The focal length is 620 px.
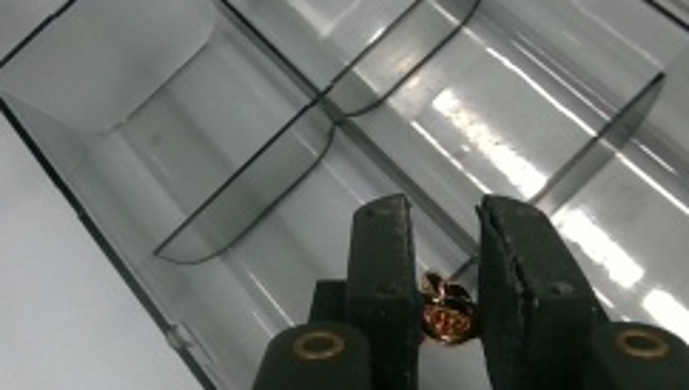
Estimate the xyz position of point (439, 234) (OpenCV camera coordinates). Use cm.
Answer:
(2.6, 1.1, 16.6)

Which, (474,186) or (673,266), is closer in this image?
(673,266)

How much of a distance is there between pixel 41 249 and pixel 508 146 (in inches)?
5.96

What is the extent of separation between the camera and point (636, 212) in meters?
0.152

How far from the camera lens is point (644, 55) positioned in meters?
0.155

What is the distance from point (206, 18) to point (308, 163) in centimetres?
6.2

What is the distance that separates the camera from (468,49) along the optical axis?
0.591 ft

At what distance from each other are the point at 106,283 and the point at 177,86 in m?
0.066

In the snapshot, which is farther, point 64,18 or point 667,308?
point 64,18

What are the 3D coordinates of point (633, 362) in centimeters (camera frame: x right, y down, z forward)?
(3.0, 1.8, 6.1)

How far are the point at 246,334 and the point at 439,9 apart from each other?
0.110 m

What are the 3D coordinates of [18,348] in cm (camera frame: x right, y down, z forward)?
(-10.1, 4.8, 20.1)

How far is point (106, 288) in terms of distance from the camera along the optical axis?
0.197 m

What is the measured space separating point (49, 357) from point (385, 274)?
158 millimetres

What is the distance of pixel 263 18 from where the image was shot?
206mm

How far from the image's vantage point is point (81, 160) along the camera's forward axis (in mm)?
207

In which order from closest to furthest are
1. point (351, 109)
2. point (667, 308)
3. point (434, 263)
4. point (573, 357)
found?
point (573, 357)
point (667, 308)
point (434, 263)
point (351, 109)

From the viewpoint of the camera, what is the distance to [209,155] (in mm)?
197

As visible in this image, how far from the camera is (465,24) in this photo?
0.598ft

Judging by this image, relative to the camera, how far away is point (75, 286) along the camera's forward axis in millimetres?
201

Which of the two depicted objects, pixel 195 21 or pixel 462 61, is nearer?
pixel 462 61

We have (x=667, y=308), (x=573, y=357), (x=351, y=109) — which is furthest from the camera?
(x=351, y=109)

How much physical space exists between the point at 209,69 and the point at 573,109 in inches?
4.51
